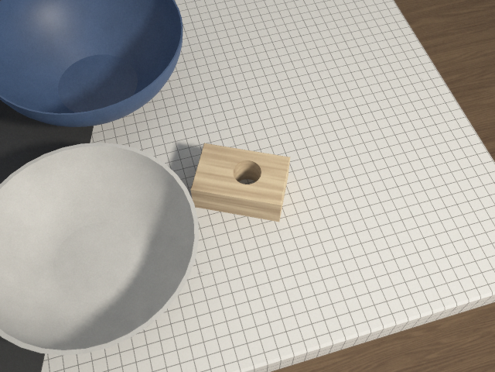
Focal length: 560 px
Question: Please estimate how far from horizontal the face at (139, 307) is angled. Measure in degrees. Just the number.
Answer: 37

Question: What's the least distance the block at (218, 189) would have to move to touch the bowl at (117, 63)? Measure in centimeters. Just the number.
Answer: 5

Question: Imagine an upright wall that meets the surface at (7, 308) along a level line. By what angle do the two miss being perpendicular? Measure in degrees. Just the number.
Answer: 51

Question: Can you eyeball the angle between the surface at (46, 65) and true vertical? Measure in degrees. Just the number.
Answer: 52

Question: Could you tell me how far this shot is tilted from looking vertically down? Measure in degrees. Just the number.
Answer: 31

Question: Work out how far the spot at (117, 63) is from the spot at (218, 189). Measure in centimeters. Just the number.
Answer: 18

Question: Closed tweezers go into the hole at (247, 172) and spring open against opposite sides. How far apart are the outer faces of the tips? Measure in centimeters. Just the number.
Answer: 2

